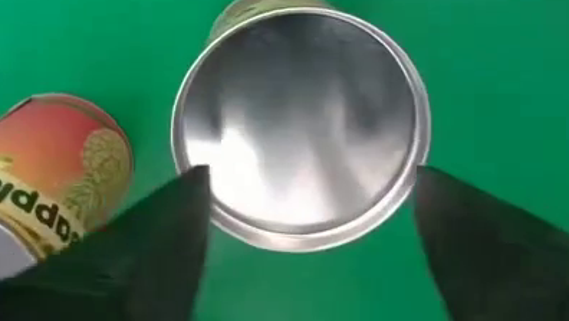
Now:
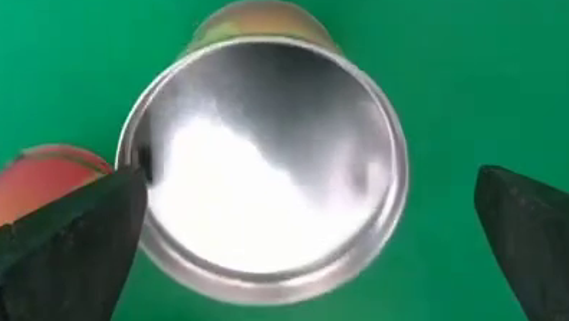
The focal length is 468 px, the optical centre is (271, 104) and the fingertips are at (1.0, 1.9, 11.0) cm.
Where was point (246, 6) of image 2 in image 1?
out of view
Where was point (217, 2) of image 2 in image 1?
out of view
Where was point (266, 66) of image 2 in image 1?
[308, 33]
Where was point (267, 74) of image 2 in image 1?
[308, 40]
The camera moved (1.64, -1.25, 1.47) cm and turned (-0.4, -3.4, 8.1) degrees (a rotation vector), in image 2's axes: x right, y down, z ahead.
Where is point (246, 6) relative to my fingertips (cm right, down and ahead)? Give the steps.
Match in image 1: out of view, so can't triangulate
Depth ~ 18.1 cm
Right of the camera = (x - centre x) * depth / focal length = (246 - 271) * 18.1 / 468 = -1.0 cm
Down from the camera = (y - centre y) * depth / focal length = (6 - 104) * 18.1 / 468 = -3.8 cm
From the fingertips = (right, down, depth) - fingertips = (-1.0, -3.8, 18.1) - (1.0, 1.9, 11.0) = (-2.0, -5.7, 7.1) cm
If I closed now, would that point be between the fingertips? no
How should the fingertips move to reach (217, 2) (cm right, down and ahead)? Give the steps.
Match in image 1: out of view, so can't triangulate
Depth ~ 19.5 cm
Right of the camera = (x - centre x) * depth / focal length = (217 - 271) * 19.5 / 468 = -2.2 cm
Down from the camera = (y - centre y) * depth / focal length = (2 - 104) * 19.5 / 468 = -4.2 cm
From the fingertips = (right, down, depth) - fingertips = (-2.2, -4.2, 19.5) - (1.0, 1.9, 11.0) = (-3.2, -6.1, 8.5) cm
If I closed now, would that point be between the fingertips? no
